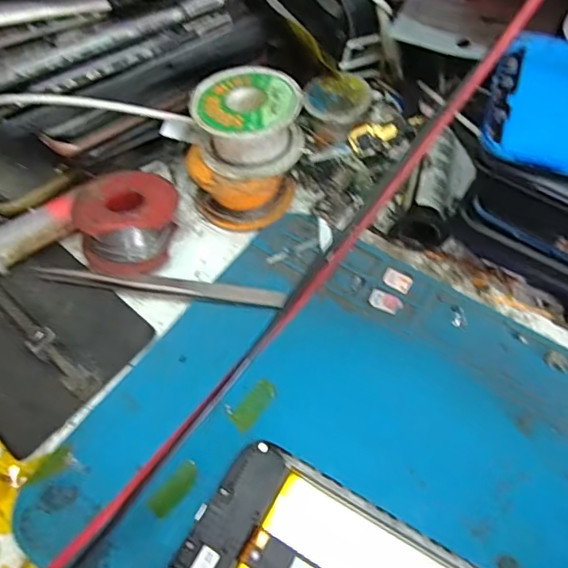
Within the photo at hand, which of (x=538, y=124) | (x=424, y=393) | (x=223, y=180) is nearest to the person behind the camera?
(x=538, y=124)

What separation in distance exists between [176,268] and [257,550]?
140 millimetres

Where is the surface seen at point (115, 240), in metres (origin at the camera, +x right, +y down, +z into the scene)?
(-0.086, -0.022, 0.265)

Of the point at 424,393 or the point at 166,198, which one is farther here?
the point at 166,198

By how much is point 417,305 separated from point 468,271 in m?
0.03

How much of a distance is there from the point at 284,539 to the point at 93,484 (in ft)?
0.27

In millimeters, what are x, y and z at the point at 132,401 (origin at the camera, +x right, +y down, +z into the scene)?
(-68, 52, 234)

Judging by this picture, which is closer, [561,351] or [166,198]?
[561,351]

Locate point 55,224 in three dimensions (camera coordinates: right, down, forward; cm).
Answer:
(-11.9, -3.1, 27.1)

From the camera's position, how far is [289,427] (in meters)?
0.23

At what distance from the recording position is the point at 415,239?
0.852 ft

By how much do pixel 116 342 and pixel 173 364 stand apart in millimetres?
31

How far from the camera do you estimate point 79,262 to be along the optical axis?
275 millimetres

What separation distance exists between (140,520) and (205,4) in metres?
0.26

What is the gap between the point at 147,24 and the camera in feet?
0.90

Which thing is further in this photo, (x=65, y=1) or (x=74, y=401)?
(x=65, y=1)

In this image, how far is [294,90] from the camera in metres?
0.26

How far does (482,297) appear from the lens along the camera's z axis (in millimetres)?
251

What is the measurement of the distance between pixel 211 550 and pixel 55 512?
0.07 metres

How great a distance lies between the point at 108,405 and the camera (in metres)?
0.23

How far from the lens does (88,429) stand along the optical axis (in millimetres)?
229

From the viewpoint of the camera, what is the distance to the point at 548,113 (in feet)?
0.69

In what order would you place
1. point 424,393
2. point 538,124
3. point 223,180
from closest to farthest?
point 538,124, point 424,393, point 223,180
